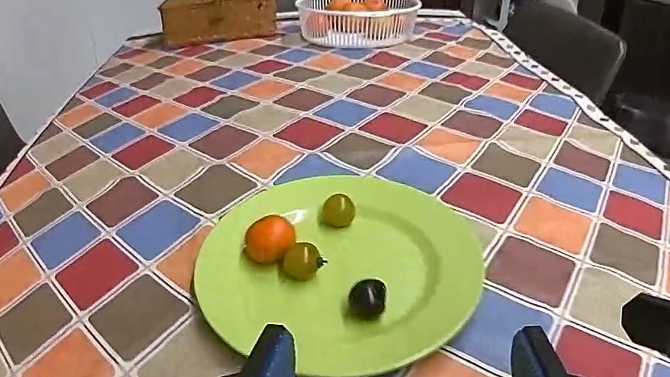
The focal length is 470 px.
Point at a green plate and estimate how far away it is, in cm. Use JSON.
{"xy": [406, 239], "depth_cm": 39.2}
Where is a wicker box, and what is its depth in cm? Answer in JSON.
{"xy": [225, 14], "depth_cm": 86.2}
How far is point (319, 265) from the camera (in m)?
0.343
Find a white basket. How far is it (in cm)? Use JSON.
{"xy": [325, 28], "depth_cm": 84.8}
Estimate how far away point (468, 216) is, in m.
0.434
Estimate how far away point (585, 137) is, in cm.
59.1
